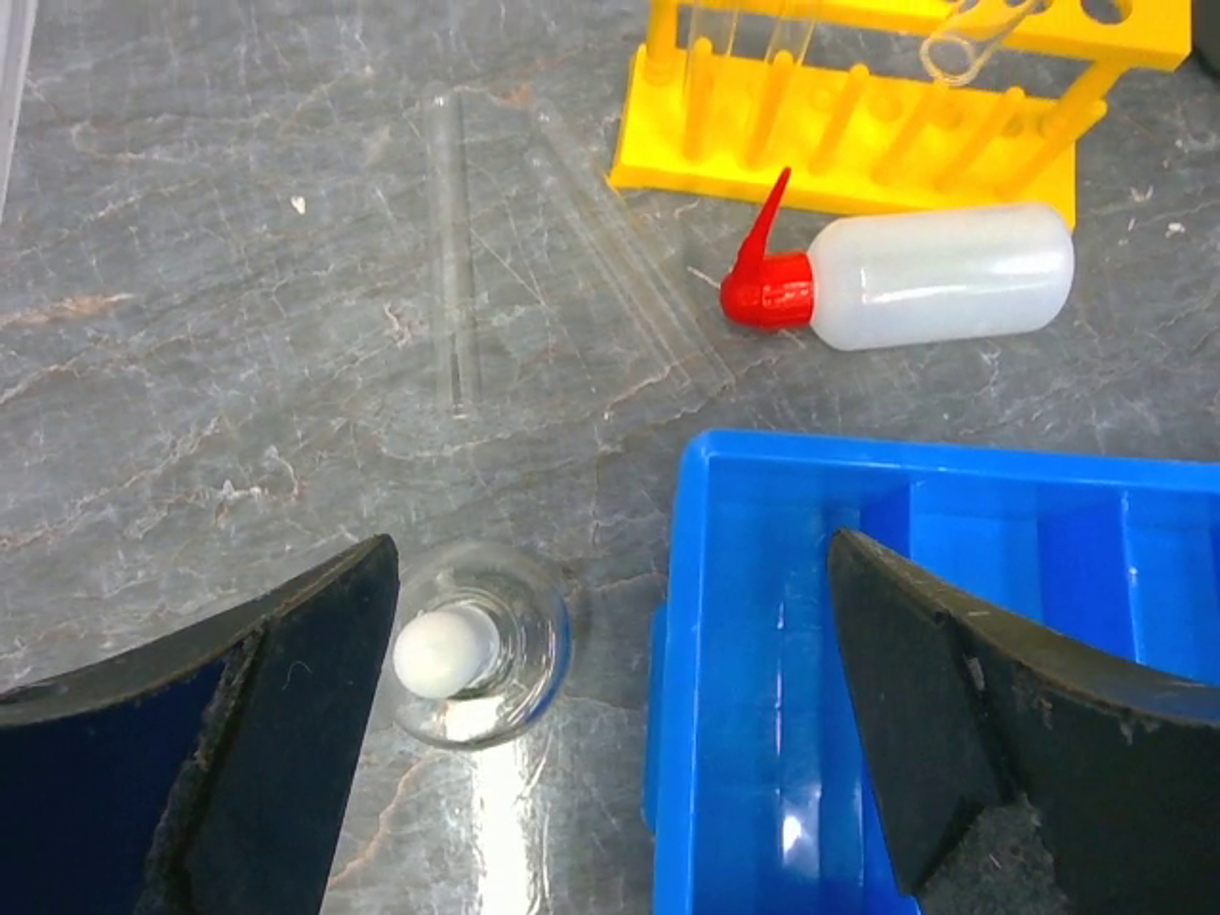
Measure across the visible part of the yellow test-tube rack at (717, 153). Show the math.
True size ≈ 21.4 cm
Opposite edges: (624, 112), (1104, 112)
Size in pixels = 1104 − 624 = 480 px
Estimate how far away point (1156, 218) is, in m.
0.386
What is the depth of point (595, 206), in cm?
38.1
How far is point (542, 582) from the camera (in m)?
0.296
